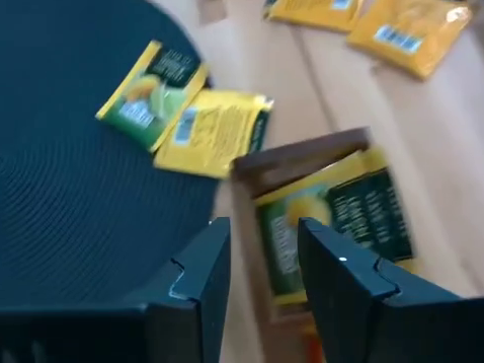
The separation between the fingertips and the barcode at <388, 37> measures 0.201 meters.
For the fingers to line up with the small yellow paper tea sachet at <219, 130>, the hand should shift 0.024 meters left.
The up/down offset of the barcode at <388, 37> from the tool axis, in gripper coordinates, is 0.068 meters up.
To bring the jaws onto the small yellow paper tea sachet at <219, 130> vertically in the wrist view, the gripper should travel 0.006 meters up.
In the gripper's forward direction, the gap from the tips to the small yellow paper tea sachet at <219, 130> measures 0.134 meters.
